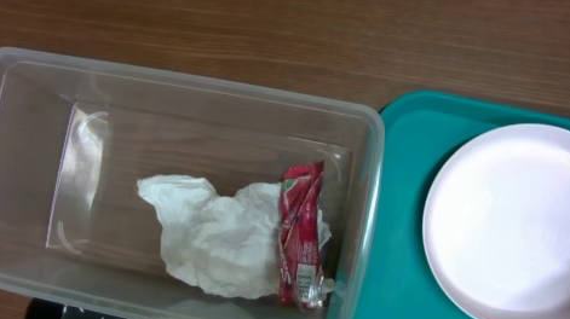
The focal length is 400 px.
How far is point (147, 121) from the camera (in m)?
0.396
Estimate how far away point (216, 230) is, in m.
0.352
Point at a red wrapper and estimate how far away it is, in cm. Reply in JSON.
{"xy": [303, 178], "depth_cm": 36.2}
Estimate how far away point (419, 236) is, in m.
0.374
